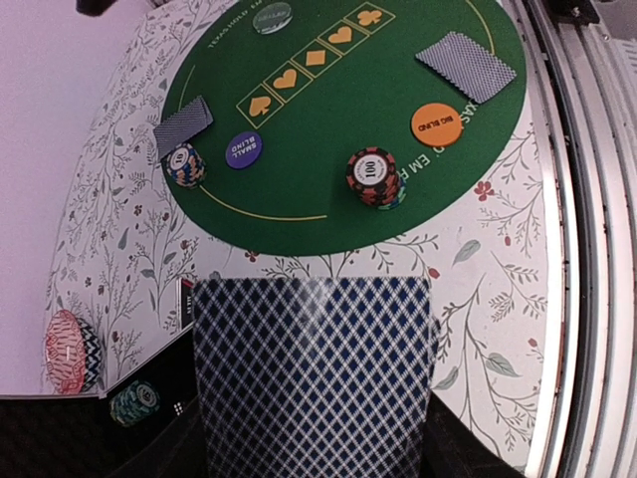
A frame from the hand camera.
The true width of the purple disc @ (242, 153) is 1.8 inches.
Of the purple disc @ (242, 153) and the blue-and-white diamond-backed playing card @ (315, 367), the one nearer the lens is the blue-and-white diamond-backed playing card.
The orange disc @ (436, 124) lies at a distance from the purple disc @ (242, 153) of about 8.2 inches.
